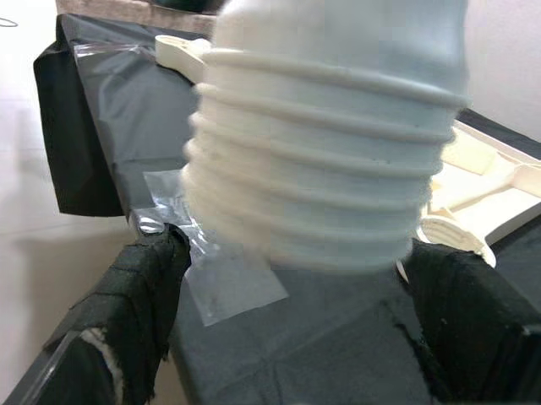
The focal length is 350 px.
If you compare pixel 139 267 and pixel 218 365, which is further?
pixel 218 365

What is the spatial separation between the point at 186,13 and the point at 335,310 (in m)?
1.021

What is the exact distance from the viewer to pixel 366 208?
7.1 cm

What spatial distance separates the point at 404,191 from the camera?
0.248 ft

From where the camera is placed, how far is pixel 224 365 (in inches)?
6.14

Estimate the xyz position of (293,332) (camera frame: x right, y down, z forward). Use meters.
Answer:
(0.011, 0.068, 0.180)

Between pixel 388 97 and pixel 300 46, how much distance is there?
0.77 inches

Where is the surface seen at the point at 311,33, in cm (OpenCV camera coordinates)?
(0.7, -3.2, 6.4)

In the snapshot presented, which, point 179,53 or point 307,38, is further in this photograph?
point 179,53

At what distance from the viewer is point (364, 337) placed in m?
0.187

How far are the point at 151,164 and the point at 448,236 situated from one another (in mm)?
250

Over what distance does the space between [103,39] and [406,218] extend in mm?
612

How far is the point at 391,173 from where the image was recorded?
6.9 cm

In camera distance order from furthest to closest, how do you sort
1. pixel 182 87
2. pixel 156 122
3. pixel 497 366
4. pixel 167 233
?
pixel 182 87
pixel 156 122
pixel 167 233
pixel 497 366

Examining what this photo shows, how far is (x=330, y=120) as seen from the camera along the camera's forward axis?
2.49 inches

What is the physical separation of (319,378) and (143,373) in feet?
0.373

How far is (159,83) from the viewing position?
0.447 metres

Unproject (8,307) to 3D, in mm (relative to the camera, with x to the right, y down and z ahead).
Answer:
(-632, 250, 810)

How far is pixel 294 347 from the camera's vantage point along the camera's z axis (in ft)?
0.565

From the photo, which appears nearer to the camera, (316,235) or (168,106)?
(316,235)

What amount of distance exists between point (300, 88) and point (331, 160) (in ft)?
0.049

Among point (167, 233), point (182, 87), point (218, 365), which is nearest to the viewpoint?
point (167, 233)

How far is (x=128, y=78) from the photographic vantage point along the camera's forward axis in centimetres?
43.8
